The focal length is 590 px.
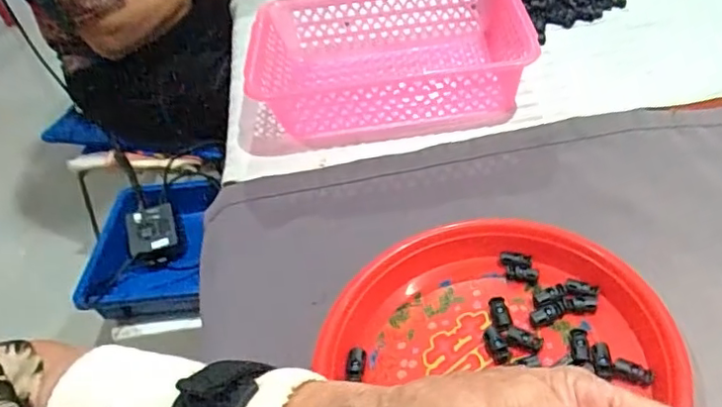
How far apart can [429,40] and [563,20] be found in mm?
185

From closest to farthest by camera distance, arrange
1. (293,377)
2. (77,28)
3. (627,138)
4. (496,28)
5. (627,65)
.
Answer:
(293,377) < (627,138) < (627,65) < (496,28) < (77,28)

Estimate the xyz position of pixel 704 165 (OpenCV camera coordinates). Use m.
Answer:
(0.332, -0.036, 0.530)

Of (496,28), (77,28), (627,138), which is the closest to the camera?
(627,138)

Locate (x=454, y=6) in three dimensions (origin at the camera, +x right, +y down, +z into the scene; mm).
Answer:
(125, -255, 759)

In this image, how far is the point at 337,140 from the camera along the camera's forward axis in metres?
0.68

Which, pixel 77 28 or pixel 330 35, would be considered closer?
pixel 330 35

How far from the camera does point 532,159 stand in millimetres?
590

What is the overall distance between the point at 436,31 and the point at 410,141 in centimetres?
21.6

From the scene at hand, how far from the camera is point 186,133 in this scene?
3.526ft

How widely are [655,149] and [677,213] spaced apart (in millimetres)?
89

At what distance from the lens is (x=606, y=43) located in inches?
28.56

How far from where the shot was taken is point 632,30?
73.5cm

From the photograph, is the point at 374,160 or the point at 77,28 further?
the point at 77,28

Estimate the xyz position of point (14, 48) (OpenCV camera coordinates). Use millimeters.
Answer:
(-1170, -532, 2221)

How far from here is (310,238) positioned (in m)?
0.60

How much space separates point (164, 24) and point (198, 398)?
2.621ft

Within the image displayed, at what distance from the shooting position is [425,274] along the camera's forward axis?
50.4 cm

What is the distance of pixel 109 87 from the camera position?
3.519 feet

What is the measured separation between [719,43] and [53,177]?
1.94m

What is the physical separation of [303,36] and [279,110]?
186mm

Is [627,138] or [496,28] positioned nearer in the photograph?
[627,138]

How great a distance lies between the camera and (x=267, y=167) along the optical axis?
0.65m
